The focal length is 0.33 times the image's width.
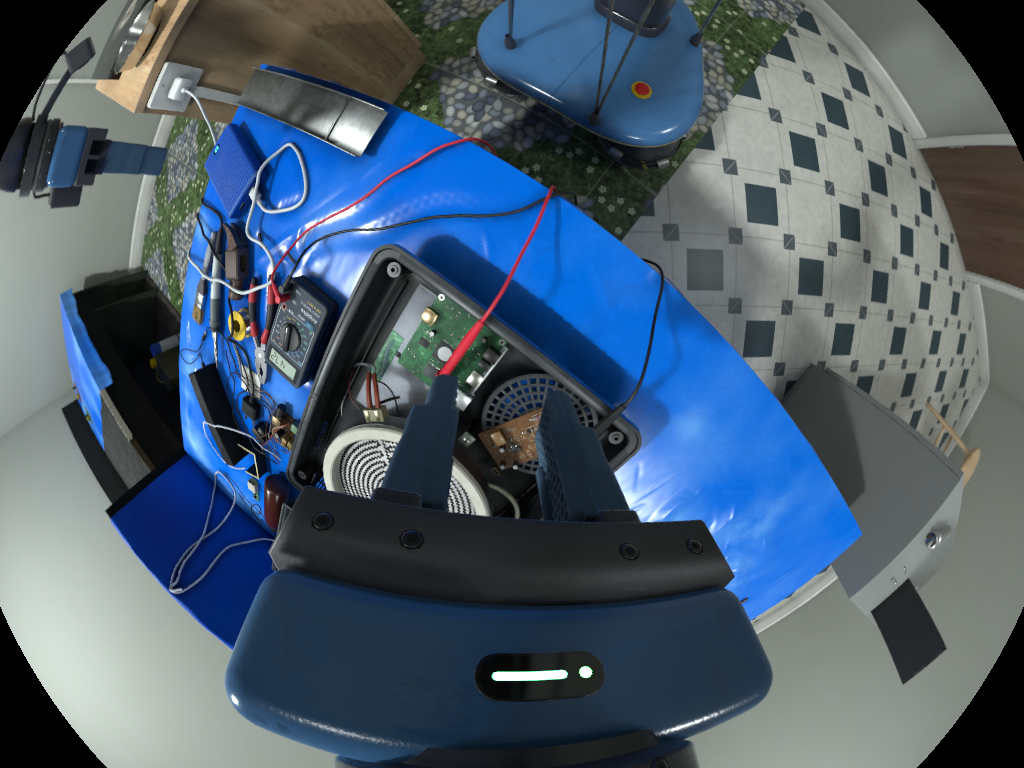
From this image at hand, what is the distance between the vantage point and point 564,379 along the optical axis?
0.286 meters

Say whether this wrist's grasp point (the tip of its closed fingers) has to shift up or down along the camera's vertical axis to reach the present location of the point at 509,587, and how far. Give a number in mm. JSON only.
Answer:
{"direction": "down", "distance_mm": 23}

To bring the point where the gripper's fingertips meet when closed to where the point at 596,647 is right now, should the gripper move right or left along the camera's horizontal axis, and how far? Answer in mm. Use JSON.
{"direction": "right", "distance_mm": 19}

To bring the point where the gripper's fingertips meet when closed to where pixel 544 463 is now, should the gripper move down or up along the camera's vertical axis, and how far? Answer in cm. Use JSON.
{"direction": "down", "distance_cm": 2.1}

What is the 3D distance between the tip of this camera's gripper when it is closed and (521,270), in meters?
0.189

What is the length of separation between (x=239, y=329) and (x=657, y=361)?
1.756 feet

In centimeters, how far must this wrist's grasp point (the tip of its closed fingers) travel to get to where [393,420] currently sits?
20.1

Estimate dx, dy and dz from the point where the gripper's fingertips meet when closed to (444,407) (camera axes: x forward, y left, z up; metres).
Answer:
(-0.034, 0.018, 0.003)

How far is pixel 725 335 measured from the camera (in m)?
0.942

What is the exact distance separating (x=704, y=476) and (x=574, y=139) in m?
0.928

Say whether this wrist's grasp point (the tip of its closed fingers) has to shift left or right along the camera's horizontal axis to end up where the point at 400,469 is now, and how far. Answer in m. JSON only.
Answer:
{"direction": "left", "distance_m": 0.024}

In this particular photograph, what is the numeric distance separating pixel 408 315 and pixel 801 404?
126.5 cm

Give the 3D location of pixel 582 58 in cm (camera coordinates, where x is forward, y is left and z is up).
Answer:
(48.6, -15.7, 72.3)

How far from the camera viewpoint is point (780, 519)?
374 millimetres

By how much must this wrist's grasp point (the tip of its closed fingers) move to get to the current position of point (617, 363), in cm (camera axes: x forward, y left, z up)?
(17.0, -11.1, 3.2)

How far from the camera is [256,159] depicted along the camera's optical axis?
0.268 metres

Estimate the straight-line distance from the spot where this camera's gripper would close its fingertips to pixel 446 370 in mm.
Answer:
171

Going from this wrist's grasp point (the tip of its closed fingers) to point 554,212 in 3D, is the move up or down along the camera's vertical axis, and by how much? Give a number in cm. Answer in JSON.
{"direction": "up", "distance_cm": 16.6}

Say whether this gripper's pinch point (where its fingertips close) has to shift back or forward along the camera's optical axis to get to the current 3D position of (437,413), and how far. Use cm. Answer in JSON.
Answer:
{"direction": "back", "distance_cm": 4.0}

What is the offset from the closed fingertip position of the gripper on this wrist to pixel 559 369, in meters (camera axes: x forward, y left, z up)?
(0.129, -0.046, 0.024)
